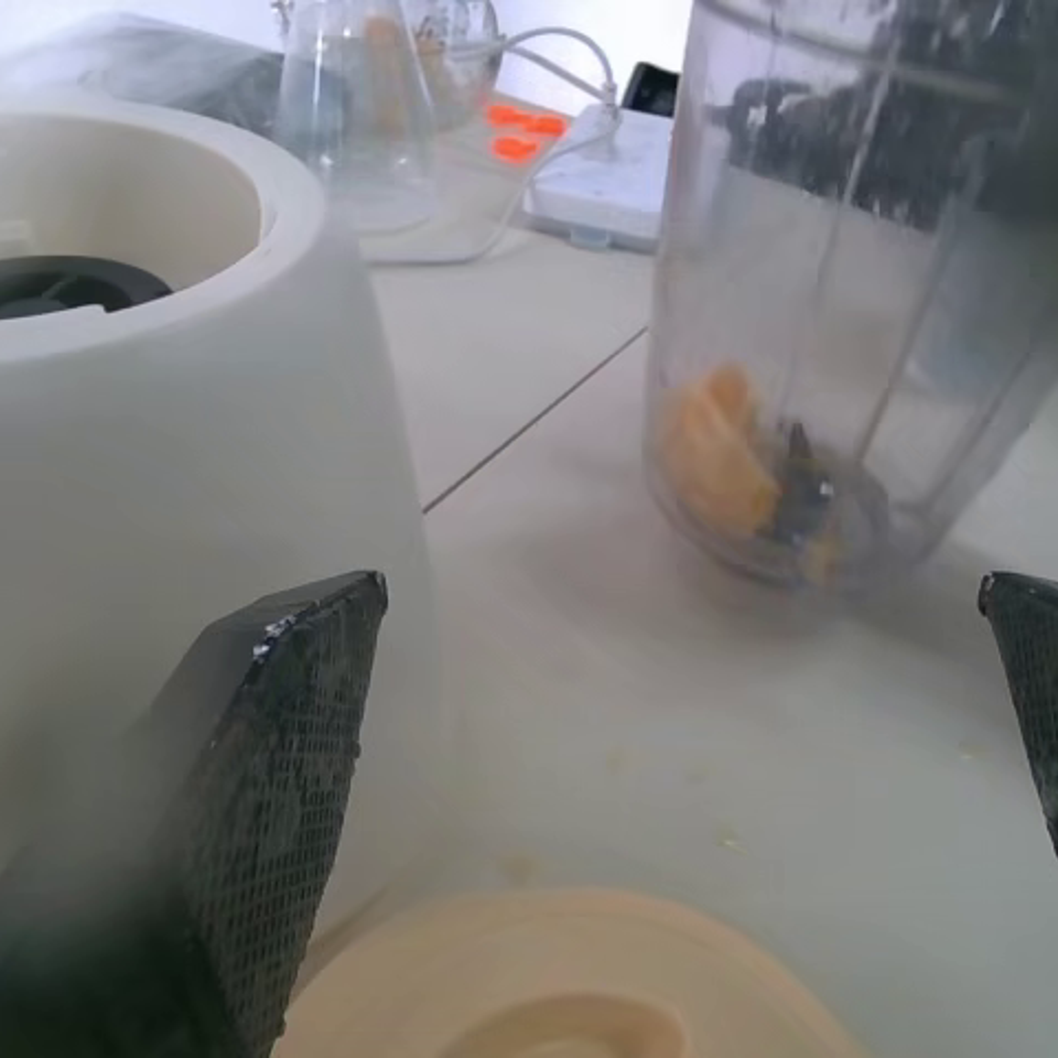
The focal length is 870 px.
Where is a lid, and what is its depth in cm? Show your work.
Position in the image: (578, 970)
Edges: (320, 974), (792, 974)
Apparent size = 792 − 320 = 472 px
True size ≈ 9.8 cm
Distance = focal length × true size / apparent size = 870 × 9.8 / 472 = 18.1 cm
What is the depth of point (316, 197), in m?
0.150
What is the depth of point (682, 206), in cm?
20.9
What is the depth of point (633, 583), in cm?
30.2
